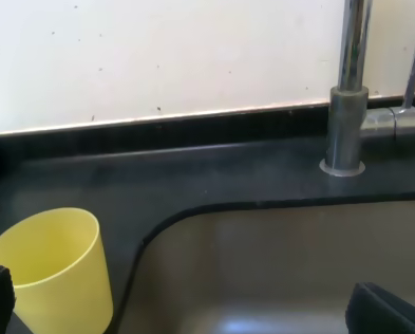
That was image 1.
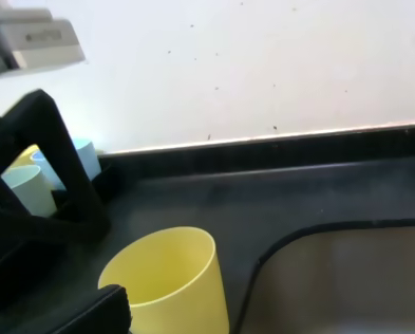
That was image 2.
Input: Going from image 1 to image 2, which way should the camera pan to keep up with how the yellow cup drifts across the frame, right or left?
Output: right
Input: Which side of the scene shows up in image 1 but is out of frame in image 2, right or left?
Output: right
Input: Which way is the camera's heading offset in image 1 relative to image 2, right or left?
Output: right
